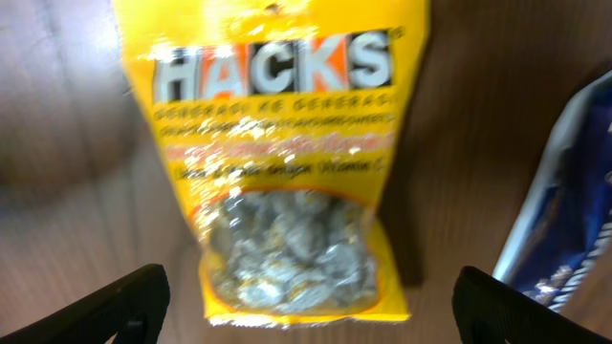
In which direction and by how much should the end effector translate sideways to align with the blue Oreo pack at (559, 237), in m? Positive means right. 0.119
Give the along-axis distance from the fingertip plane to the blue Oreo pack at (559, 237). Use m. 0.046
